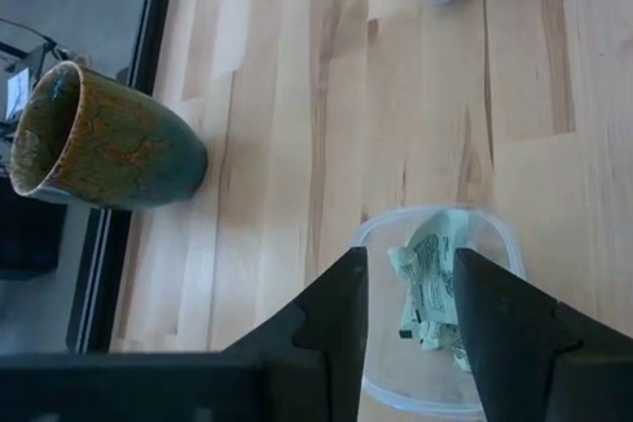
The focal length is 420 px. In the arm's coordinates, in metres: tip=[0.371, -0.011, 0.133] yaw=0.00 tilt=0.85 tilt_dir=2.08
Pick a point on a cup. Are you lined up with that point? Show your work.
Cup: at (106, 152)
Where the gripper would land if lowered straight down: (513, 308)
Error right in the picture ≈ -0.233 m
Error up in the picture ≈ 0.104 m
Picture right, in the arm's axes = (cos(yaw), sin(yaw)) = (cos(0.00), sin(0.00)) = (1.000, 0.000)
Picture up, in the arm's axes = (-sin(yaw), cos(yaw)) = (0.000, 1.000)
Move = error right · picture right + error up · picture up = -0.233 · (1.000, 0.000) + 0.104 · (0.000, 1.000) = (-0.233, 0.104) m
New position = tip + move = (0.371, -0.011) + (-0.233, 0.104) = (0.138, 0.093) m
Length of the move = √((-0.233)² + 0.104²) = 0.255 m
Lined up (within 0.02 m)? 0.255 ≥ 0.02, so no
